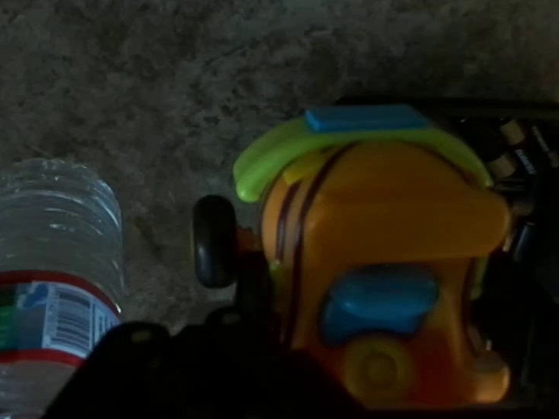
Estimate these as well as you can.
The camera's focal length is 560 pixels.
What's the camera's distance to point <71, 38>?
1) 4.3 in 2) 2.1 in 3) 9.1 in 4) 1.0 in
3) 9.1 in
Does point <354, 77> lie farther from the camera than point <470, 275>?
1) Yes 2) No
1) Yes
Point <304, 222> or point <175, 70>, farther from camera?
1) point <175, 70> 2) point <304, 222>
1) point <175, 70>
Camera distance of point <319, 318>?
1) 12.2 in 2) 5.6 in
2) 5.6 in
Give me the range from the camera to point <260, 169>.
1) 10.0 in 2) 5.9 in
2) 5.9 in
